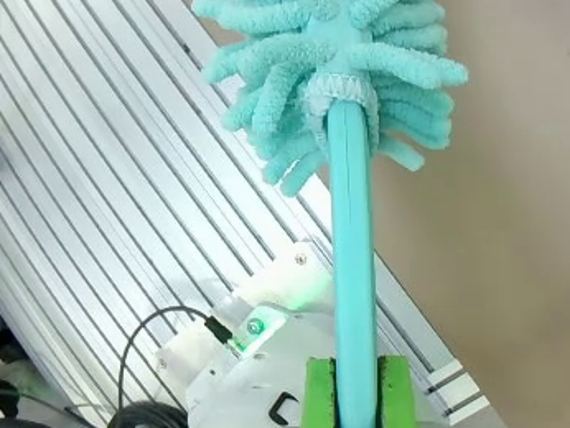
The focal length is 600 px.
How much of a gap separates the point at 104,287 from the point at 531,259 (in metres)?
0.501

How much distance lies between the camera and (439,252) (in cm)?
39.0

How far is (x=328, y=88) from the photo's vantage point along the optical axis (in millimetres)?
141

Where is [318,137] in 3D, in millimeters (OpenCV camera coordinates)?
(8, -19, 151)

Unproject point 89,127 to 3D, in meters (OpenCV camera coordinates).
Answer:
(-0.219, -0.097, 0.648)

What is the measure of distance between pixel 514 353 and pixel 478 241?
3.26 inches

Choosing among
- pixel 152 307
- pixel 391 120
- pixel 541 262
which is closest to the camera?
pixel 391 120

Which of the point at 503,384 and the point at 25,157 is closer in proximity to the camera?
the point at 503,384

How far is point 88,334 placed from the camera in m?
0.724

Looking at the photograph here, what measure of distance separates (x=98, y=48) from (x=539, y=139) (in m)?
0.474

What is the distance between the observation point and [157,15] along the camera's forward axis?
1.897 feet

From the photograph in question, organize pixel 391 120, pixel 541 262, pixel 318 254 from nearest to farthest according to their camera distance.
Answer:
pixel 391 120 < pixel 541 262 < pixel 318 254

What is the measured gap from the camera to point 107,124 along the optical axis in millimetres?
637

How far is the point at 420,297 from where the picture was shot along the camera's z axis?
0.419 m

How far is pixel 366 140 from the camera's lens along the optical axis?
14.0 centimetres

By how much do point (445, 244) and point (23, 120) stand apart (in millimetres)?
535

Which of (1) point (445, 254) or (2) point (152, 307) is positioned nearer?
(1) point (445, 254)

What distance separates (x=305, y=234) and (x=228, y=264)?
101 millimetres

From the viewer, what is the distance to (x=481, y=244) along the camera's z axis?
1.237ft

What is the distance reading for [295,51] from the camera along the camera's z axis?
0.146 m

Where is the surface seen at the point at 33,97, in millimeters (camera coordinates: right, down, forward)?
(-301, -139, 669)

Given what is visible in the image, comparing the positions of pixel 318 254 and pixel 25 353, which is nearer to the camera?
pixel 318 254

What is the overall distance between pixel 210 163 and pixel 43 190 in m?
0.241
